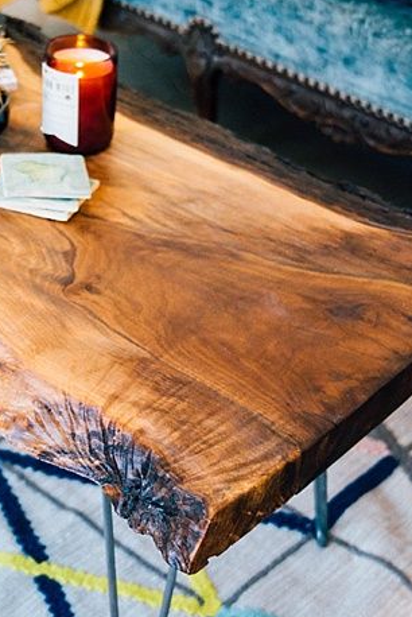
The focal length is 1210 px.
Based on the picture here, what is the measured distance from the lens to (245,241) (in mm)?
1314

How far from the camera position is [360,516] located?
159cm

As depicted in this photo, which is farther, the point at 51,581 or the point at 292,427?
the point at 51,581

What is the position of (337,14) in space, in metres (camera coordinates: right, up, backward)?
(0.22, 0.49, -2.01)

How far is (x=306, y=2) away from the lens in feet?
6.71

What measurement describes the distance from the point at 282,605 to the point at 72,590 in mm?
250

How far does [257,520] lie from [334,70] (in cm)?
117

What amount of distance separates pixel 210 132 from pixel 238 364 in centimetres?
46

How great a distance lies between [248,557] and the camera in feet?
4.98

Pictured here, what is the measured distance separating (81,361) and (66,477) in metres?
0.51

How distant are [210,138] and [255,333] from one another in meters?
0.39

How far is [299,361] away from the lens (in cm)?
115

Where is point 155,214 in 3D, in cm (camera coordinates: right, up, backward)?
(-6, 10, -134)

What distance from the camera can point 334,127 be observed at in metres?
2.09

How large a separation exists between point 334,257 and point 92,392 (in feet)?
1.13

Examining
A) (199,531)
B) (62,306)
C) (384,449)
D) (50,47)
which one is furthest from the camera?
(384,449)

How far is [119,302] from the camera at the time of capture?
1.21m

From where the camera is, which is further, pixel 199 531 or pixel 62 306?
pixel 62 306

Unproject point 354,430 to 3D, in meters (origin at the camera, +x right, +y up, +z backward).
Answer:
(0.14, -0.11, -1.13)

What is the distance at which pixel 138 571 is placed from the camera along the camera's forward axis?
1.48m

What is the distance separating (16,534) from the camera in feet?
4.96

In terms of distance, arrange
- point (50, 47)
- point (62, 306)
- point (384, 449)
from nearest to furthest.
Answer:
point (62, 306) → point (50, 47) → point (384, 449)
